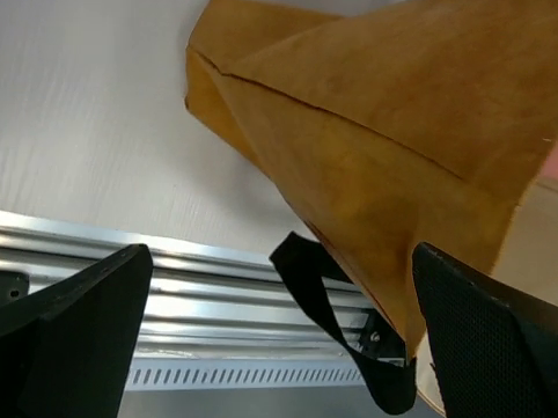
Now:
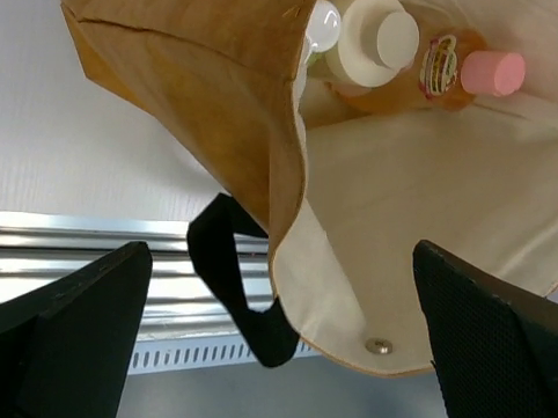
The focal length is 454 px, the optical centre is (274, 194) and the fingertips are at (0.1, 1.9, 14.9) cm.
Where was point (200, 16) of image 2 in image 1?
[414, 125]
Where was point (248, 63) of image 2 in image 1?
[472, 181]
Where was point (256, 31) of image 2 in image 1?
[486, 158]
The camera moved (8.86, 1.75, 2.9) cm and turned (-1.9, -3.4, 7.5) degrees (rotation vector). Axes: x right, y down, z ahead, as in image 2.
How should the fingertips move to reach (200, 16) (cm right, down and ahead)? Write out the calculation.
In image 1: (414, 125)
Lens distortion: small
With the camera's turn undone = (414, 125) rotated by (1.9, 3.4, -7.5) degrees = (433, 88)
Parallax in x = 433 - 200 = 233 px
Pixels from centre = 433 - 274 = 159 px
Depth = (focal length × move right - pixels from centre × move ahead) / parallax = (454 × 8.86 - 159 × 2.9) / 233 = (4022.44 - 461.1) / 233 = 3561.34 / 233 = 15.3 cm
Right of the camera = (x - centre x) × depth / focal length = (200 - 274) × 15.3 / 454 = -2.5 cm
Down from the camera = (y - centre y) × depth / focal length = (16 - 194) × 15.3 / 454 = -6.0 cm
From the fingertips = (right, down, depth) - fingertips = (-2.5, -6.0, 15.3) - (0.1, 1.9, 14.9) = (-2.6, -7.9, 0.4) cm
Between the fingers? no
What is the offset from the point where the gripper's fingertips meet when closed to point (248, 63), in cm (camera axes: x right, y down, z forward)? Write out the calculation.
In image 1: (472, 181)
Lens distortion: small
With the camera's turn undone = (472, 181) rotated by (1.9, 3.4, -7.5) degrees = (501, 137)
Parallax in x = 501 - 248 = 253 px
Pixels from centre = 501 - 274 = 227 px
Depth = (focal length × move right - pixels from centre × move ahead) / parallax = (454 × 8.86 - 227 × 2.9) / 253 = (4022.44 - 658.3) / 253 = 3364.14 / 253 = 13.3 cm
Right of the camera = (x - centre x) × depth / focal length = (248 - 274) × 13.3 / 454 = -0.8 cm
Down from the camera = (y - centre y) × depth / focal length = (63 - 194) × 13.3 / 454 = -3.8 cm
From the fingertips = (right, down, depth) - fingertips = (-0.8, -3.8, 13.3) - (0.1, 1.9, 14.9) = (-0.9, -5.7, -1.6) cm
Between the fingers? no
